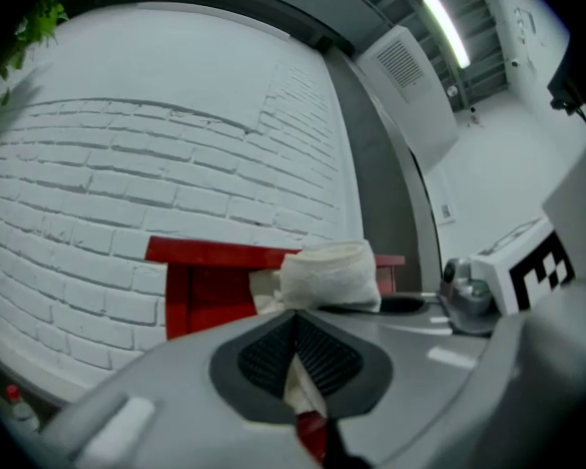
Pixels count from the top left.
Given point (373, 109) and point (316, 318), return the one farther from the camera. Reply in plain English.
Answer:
That's point (373, 109).
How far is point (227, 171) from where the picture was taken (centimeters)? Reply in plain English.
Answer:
Depth: 36.5 cm.
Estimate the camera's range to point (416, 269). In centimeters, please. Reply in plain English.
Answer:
Its depth is about 37.1 cm.
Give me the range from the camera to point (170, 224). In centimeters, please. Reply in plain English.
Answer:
27.1 cm.
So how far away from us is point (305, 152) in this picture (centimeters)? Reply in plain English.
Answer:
Its depth is about 53.9 cm.
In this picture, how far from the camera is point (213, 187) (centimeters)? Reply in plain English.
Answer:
Roughly 33.8 cm.
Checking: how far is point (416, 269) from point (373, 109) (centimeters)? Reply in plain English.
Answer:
Roughly 73.4 cm in a straight line.
